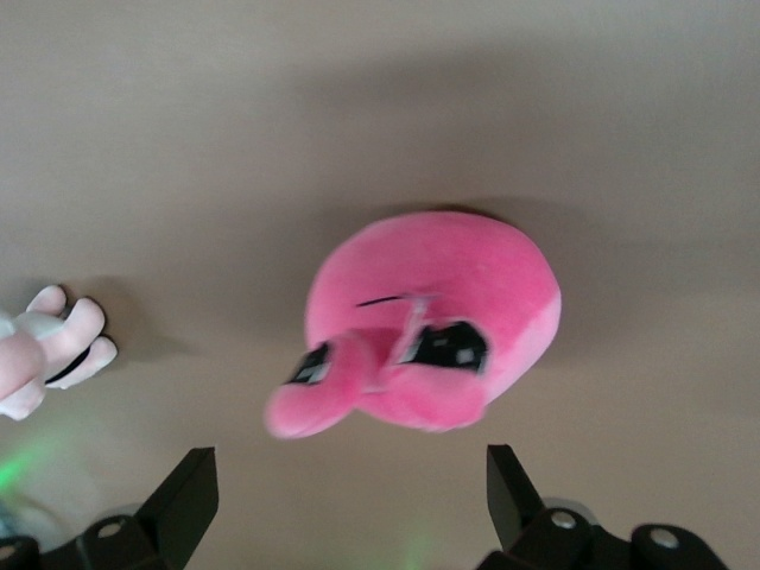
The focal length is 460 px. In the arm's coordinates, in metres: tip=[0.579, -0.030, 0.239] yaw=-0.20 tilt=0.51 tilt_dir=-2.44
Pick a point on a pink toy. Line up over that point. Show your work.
Pink toy: at (434, 308)
Spot straight below the gripper: (412, 327)
Error right in the image ≈ 0.005 m
Error up in the image ≈ -0.001 m
Image right, in the arm's axes = (cos(yaw), sin(yaw)) = (cos(-0.20), sin(-0.20)) = (0.980, -0.199)
Image up, in the arm's axes = (-sin(yaw), cos(yaw)) = (0.199, 0.980)
Move = error right × image right + error up × image up = 0.005 × (0.980, -0.199) + (-0.001) × (0.199, 0.980) = (0.005, -0.002) m
Goal = tip + move = (0.579, -0.030) + (0.005, -0.002) = (0.584, -0.032) m
Distance to move = √(0.005² + (-0.002)²) = 0.005 m
Lined up to begin with (within 0.02 m)? 0.005 < 0.02, so yes
